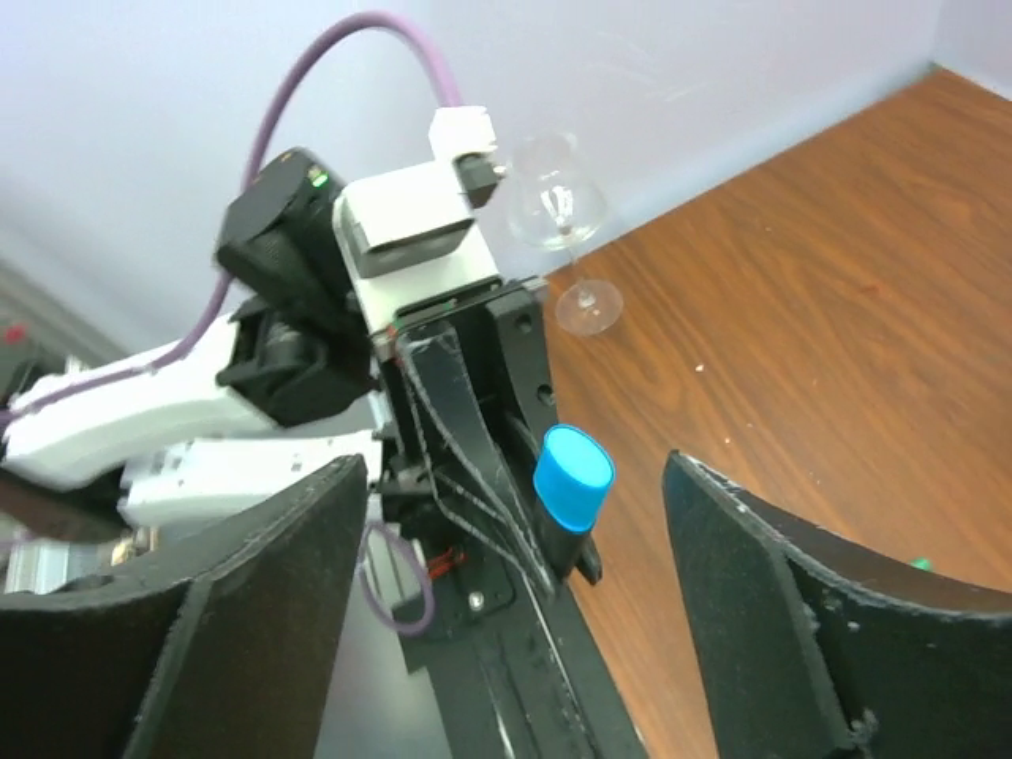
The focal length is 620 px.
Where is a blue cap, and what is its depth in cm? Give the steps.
Location: (574, 473)
Endpoints: (537, 464), (606, 495)
Size in the image = √((606 - 537)² + (495 - 464)²) = 76 px
Actual size ≈ 2.5 cm
Depth = focal length × actual size / size in the image = 620 × 2.5 / 76 = 20.4 cm
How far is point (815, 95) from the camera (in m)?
0.773
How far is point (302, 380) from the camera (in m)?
0.340
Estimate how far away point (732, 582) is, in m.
0.102
